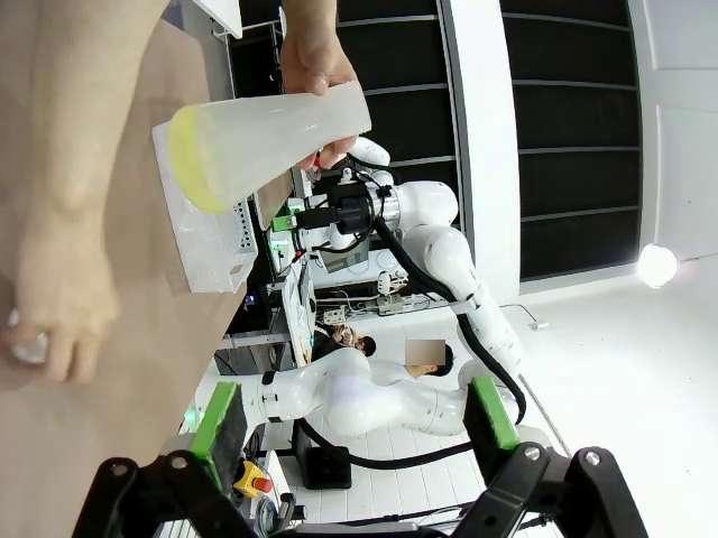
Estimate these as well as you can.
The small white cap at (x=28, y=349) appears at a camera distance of 233mm.
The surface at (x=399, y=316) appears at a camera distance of 5218mm.
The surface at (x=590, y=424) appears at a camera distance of 2886mm.
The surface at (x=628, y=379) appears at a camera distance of 3215mm.
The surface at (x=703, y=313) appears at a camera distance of 3662mm.
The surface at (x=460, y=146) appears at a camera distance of 4470mm.
